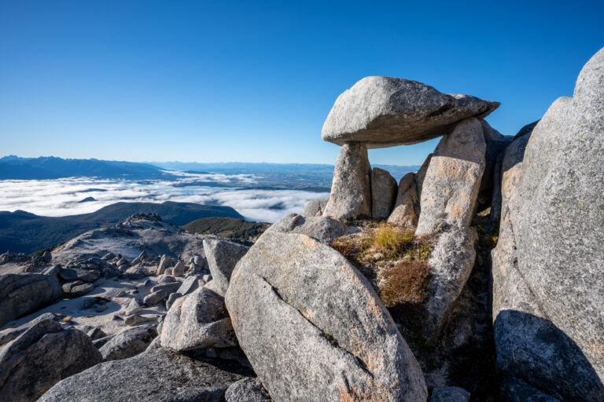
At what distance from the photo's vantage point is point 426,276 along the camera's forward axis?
29.5ft

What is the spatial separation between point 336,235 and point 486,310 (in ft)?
20.2

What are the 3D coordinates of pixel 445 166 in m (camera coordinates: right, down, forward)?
(6.56, -1.60, 12.28)

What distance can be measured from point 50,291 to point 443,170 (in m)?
24.6

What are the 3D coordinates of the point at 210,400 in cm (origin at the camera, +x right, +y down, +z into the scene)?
(-232, 507, 680)

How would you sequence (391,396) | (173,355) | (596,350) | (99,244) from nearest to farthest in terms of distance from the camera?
(391,396) < (596,350) < (173,355) < (99,244)

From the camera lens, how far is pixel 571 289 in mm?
6586

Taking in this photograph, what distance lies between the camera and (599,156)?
20.7 feet

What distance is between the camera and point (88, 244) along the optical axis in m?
41.0

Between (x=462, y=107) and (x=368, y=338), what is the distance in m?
10.8

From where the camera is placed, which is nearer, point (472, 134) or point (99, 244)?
point (472, 134)

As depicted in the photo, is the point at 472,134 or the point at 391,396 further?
the point at 472,134

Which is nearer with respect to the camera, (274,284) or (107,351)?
(274,284)

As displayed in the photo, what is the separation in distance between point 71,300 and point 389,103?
23.0 m

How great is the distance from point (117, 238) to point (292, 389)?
5539 cm

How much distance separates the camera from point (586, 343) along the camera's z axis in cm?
645

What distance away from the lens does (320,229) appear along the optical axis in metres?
12.8

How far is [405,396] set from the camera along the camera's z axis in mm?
5145

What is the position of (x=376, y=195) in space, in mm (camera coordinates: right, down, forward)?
(4206, -334, 15211)

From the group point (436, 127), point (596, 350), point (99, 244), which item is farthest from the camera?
point (99, 244)

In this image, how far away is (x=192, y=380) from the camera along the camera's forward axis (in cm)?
739

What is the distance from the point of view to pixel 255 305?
7527 millimetres

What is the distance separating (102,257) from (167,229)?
3339cm
